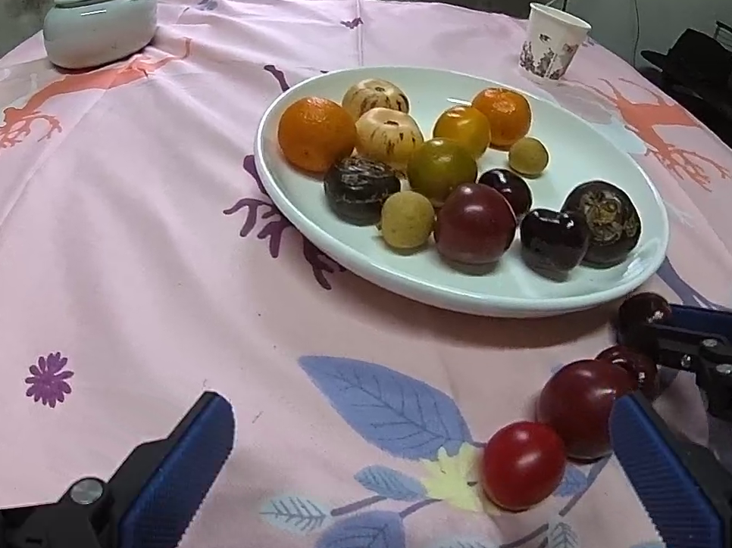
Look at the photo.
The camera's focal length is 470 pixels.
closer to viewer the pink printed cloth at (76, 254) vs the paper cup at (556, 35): the pink printed cloth
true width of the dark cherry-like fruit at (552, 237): 3.4 centimeters
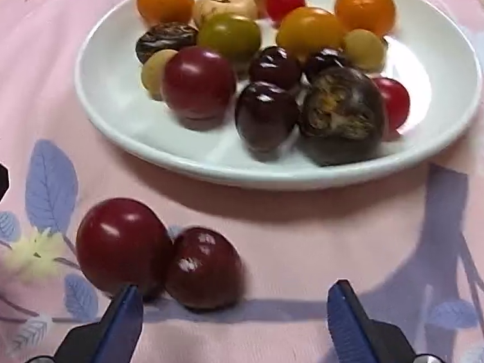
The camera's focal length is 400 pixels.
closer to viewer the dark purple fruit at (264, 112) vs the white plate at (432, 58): the dark purple fruit
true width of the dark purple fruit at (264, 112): 2.9 centimeters
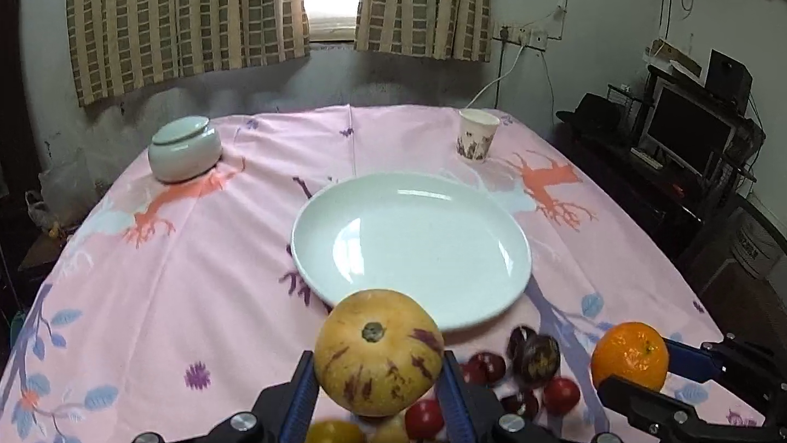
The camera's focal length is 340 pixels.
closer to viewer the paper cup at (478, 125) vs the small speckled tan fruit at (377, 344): the small speckled tan fruit
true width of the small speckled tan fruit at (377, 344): 4.3 centimeters
